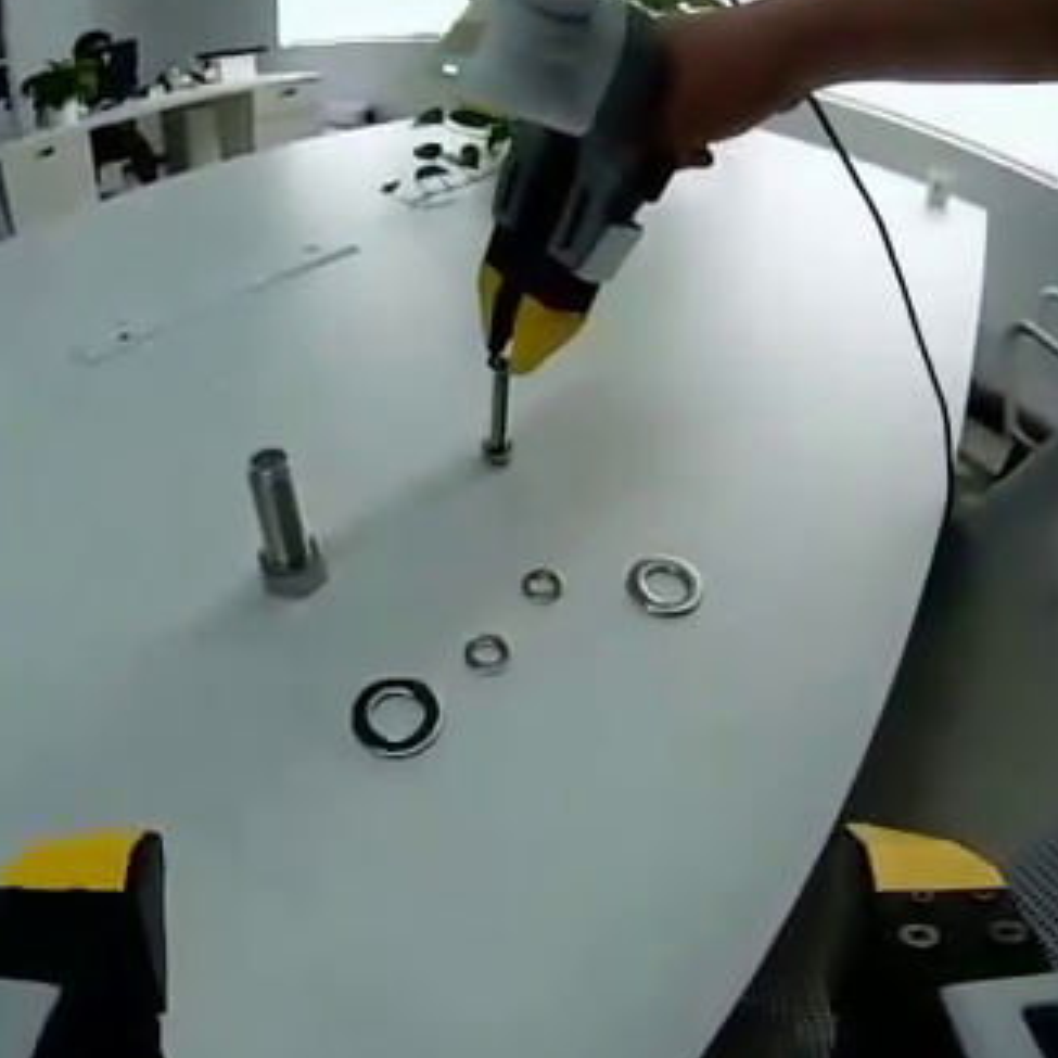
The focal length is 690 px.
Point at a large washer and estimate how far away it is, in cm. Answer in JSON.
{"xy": [398, 711], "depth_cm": 25.6}
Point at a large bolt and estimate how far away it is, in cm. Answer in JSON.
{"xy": [281, 519], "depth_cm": 27.6}
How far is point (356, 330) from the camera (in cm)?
49.6
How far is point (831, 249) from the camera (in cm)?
75.4
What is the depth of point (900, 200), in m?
1.160
